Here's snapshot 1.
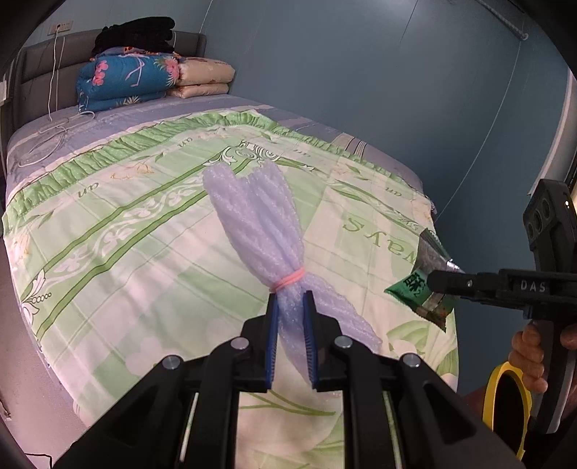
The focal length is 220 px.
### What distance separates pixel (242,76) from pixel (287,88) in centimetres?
45.9

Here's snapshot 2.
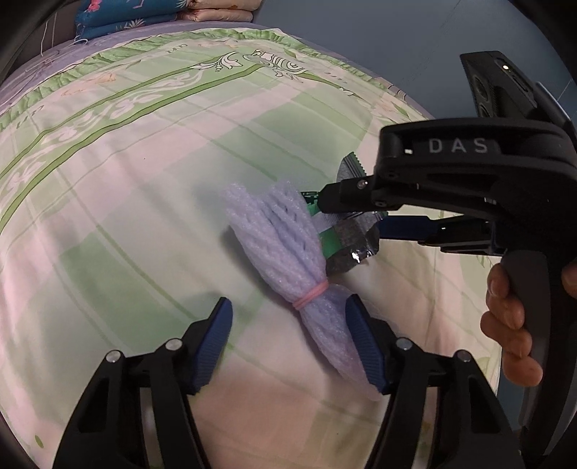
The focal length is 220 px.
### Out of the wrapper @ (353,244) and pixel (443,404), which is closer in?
pixel (443,404)

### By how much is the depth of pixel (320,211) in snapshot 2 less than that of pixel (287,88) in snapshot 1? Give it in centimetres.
139.9

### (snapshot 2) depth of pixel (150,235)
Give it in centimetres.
12.1

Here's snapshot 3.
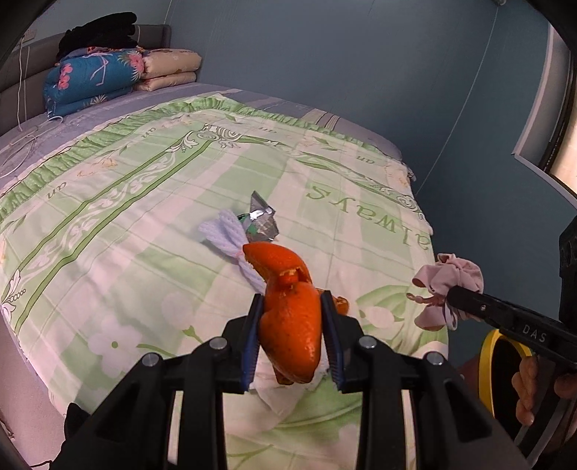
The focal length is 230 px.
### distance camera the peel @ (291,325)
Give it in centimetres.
8.8

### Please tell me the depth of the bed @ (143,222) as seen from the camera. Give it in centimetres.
32.1

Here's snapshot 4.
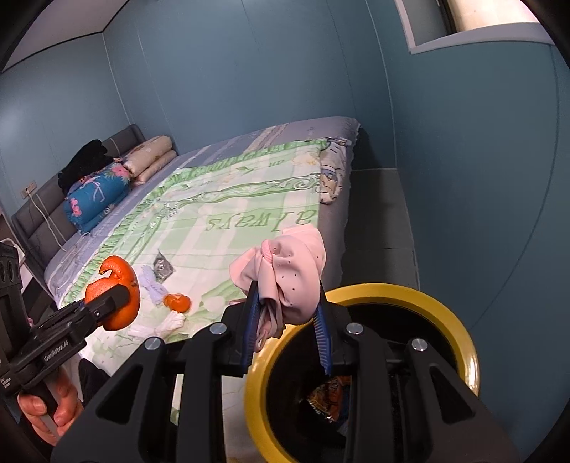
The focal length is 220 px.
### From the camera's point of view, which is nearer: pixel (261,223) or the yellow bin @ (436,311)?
yellow bin @ (436,311)

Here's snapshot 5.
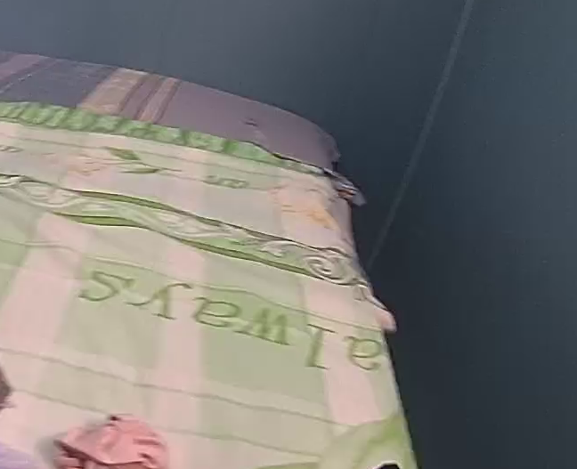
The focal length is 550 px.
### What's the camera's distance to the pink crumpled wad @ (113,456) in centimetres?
32.6

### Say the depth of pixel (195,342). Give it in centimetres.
50.8

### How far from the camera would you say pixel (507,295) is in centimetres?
103.3

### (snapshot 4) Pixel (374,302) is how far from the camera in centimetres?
26.6

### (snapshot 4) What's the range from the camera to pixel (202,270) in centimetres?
50.2

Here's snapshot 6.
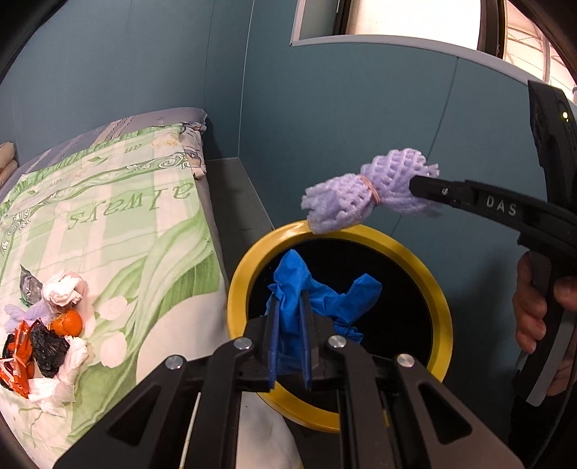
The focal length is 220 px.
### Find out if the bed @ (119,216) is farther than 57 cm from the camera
no

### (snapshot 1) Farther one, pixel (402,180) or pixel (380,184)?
pixel (402,180)

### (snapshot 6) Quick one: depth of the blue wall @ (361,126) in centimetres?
43.3

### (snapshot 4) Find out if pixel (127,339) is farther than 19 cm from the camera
yes

